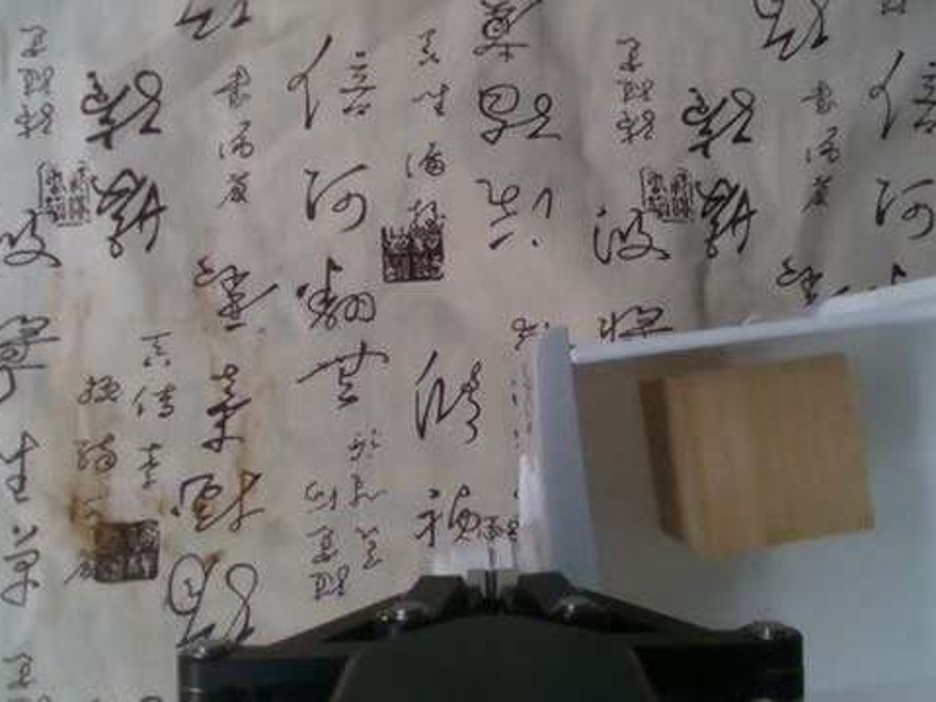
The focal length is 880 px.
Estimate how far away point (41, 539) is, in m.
0.42
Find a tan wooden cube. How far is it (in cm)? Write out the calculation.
Location: (749, 426)
Edge pixels: (654, 473), (860, 438)
Span in the image = √((860 - 654)² + (473 - 438)²) = 209 px
Actual span ≈ 7.6 cm
Depth = focal length × actual span / span in the image = 880 × 7.6 / 209 = 32.0 cm
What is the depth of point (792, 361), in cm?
30.0
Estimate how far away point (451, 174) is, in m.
0.45
